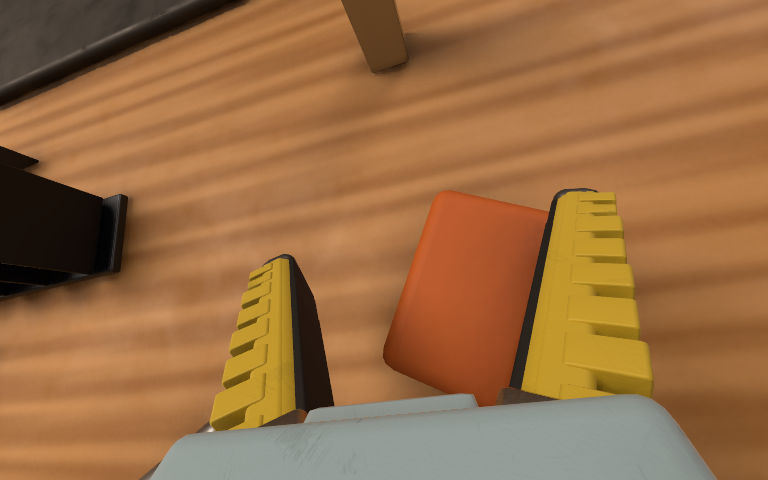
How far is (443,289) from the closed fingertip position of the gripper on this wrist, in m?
0.020

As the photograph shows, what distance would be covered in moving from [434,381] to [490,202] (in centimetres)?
8.2

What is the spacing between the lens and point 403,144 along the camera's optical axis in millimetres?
224

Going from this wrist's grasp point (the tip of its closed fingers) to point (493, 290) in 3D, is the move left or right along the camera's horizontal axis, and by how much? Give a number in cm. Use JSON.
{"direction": "right", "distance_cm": 3.2}

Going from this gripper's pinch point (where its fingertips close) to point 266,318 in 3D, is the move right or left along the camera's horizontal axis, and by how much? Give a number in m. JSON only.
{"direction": "left", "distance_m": 0.052}

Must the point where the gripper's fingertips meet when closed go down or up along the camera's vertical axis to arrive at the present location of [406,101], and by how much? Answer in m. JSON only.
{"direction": "up", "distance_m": 0.106}

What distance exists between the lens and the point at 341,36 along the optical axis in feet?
0.871

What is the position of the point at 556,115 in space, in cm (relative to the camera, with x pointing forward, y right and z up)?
(19.9, 10.7, 7.7)

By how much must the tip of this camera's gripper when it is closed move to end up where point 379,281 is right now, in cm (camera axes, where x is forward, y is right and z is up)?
(6.4, -1.8, -2.0)

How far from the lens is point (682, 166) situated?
0.173 meters

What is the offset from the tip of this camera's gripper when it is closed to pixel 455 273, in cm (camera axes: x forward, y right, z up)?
(0.3, 1.7, -0.9)

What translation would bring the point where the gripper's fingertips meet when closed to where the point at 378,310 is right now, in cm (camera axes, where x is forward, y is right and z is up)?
(5.9, -1.8, -3.8)

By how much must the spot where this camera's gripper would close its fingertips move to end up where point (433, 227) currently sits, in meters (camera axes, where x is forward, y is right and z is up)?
(0.011, 0.008, 0.012)

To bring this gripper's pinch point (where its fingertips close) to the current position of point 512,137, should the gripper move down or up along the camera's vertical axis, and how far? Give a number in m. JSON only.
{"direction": "up", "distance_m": 0.071}

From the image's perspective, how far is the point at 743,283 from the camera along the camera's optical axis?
0.153 meters

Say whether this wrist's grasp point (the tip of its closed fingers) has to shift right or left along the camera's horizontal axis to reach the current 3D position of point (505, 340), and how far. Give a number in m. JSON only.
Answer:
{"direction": "right", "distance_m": 0.034}

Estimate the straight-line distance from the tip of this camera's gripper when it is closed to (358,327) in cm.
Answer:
8.3

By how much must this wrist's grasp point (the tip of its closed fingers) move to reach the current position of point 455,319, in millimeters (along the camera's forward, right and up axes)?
(-2, 16, -28)

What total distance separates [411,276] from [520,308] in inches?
1.88
